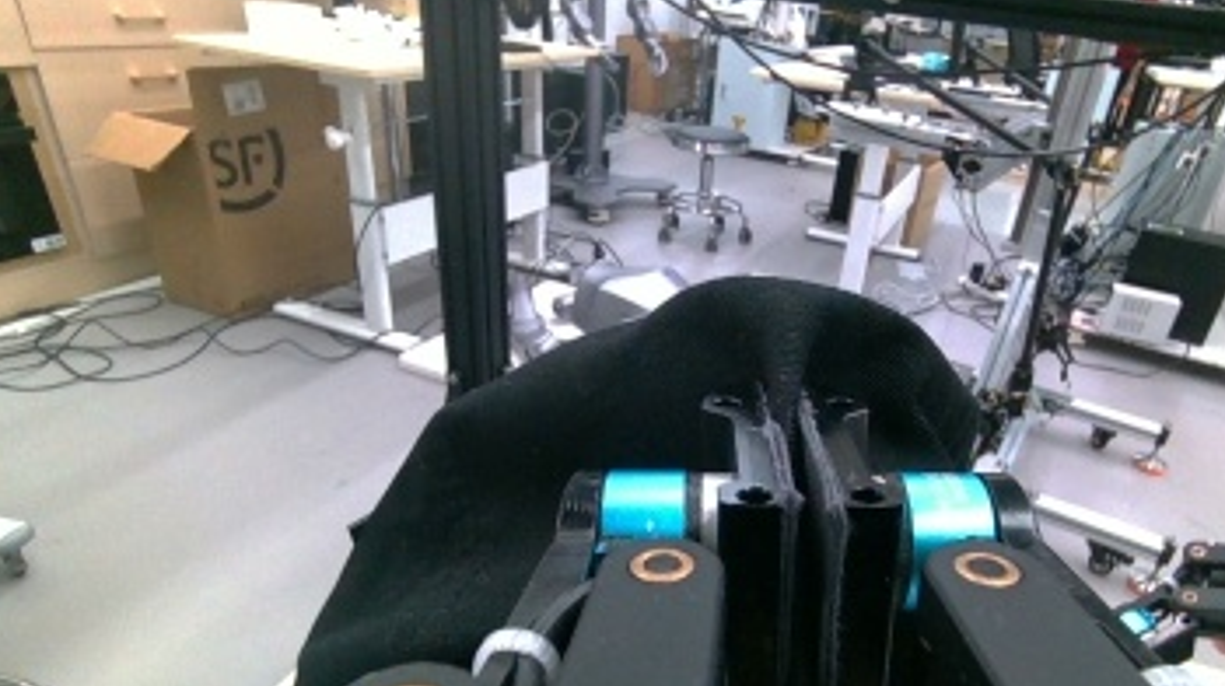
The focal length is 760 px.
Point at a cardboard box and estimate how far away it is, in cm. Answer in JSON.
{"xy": [243, 176], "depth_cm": 203.0}
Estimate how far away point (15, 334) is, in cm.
195.1
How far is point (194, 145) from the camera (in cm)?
190.7
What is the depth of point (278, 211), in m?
2.150
